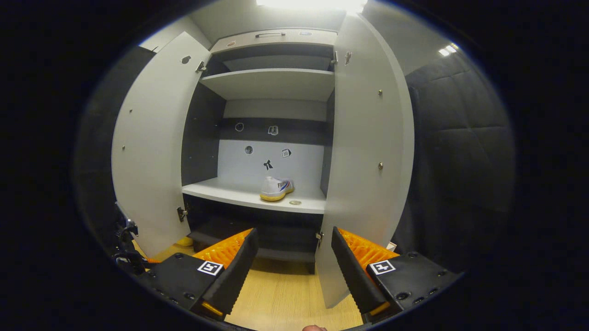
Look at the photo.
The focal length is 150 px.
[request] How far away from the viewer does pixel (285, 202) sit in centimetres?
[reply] roughly 41.7 cm
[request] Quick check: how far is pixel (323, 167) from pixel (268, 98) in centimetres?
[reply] roughly 42.3 cm
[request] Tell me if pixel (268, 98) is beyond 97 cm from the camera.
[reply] nope
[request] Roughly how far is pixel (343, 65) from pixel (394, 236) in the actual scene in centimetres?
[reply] roughly 116.4 cm
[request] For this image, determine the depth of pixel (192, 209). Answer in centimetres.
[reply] roughly 42.5 cm
